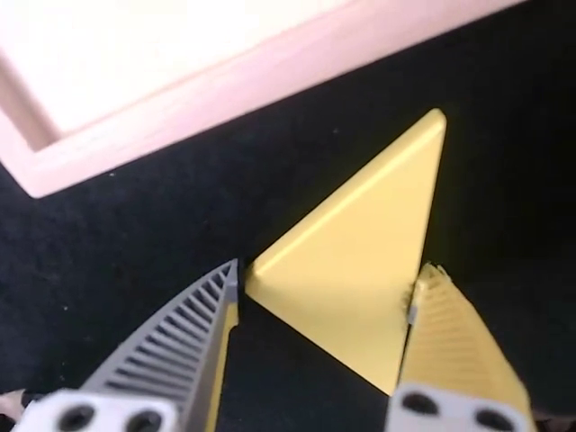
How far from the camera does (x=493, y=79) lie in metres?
0.091

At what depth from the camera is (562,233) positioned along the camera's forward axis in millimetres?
108

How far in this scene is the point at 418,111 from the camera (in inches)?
3.76

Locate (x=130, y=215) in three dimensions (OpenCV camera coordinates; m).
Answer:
(-0.042, 0.001, 0.117)

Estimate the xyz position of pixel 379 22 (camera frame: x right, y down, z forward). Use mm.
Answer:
(21, -40, 87)

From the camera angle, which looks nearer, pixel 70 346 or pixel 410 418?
pixel 410 418

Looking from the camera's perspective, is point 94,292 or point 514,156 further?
point 94,292

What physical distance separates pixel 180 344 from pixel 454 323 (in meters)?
0.063

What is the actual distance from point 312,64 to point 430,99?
0.093ft

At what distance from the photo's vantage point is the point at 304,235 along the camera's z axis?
0.355ft

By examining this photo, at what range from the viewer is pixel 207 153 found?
105mm

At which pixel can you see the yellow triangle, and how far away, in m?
(360, 279), 0.113 m

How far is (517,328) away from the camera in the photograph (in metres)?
0.125

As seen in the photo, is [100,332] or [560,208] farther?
[100,332]

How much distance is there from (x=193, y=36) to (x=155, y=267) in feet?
0.224

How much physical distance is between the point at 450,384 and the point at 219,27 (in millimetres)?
88

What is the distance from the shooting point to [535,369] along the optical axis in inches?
5.21

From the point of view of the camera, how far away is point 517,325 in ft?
0.407
